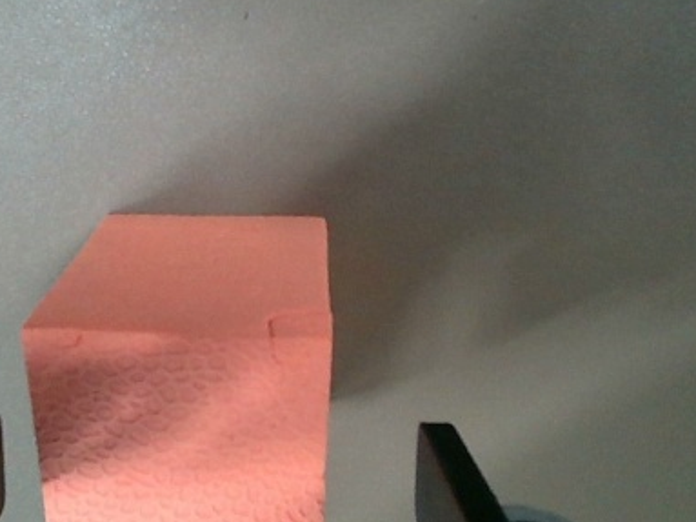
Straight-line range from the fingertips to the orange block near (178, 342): 0.05 metres.
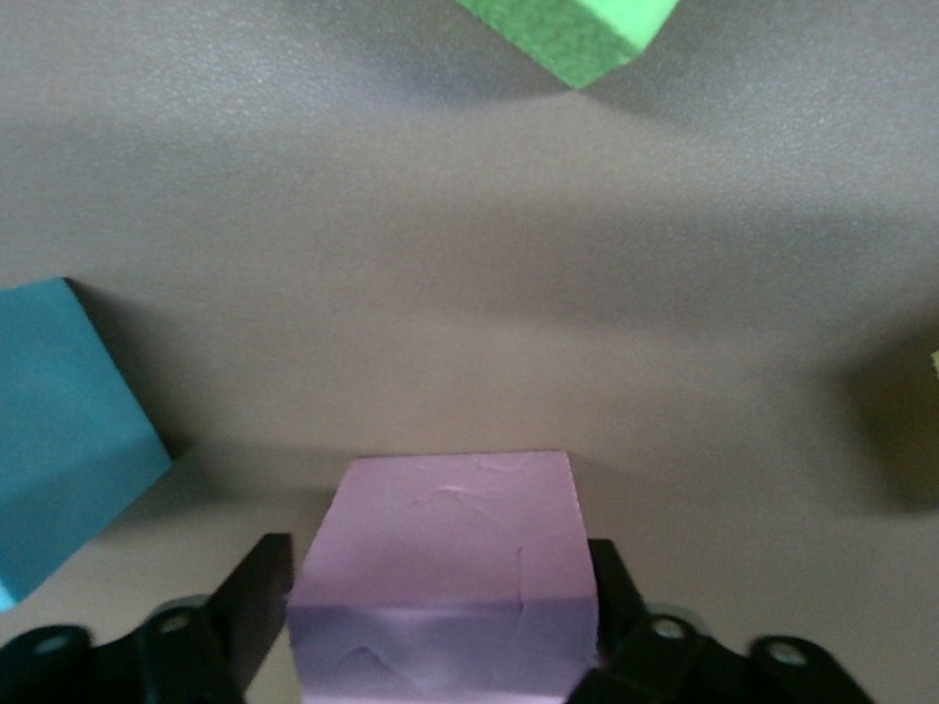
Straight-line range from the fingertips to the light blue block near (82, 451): 0.10 metres.
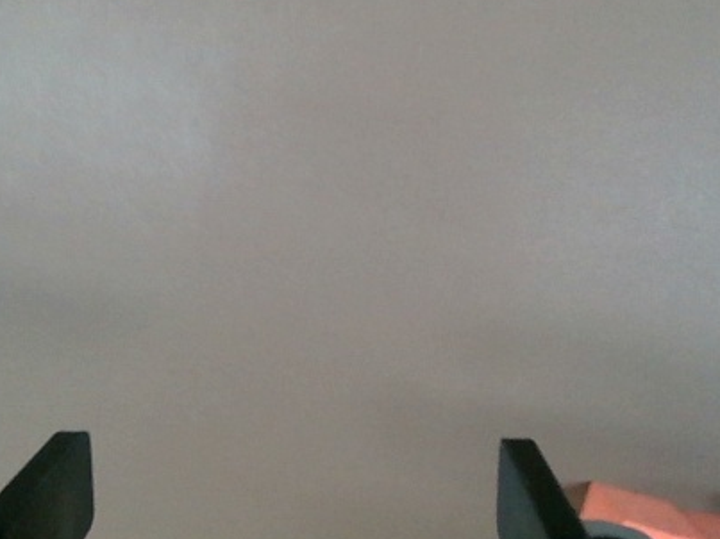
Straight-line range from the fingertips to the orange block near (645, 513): 0.41 metres.
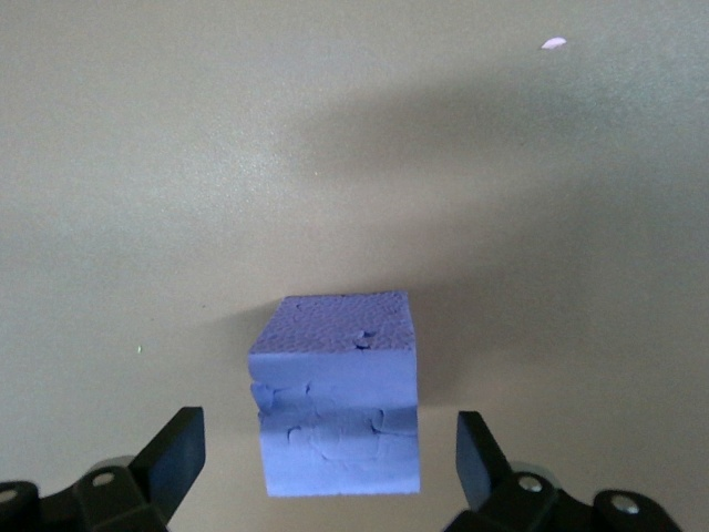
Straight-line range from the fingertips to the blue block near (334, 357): 0.04 metres.
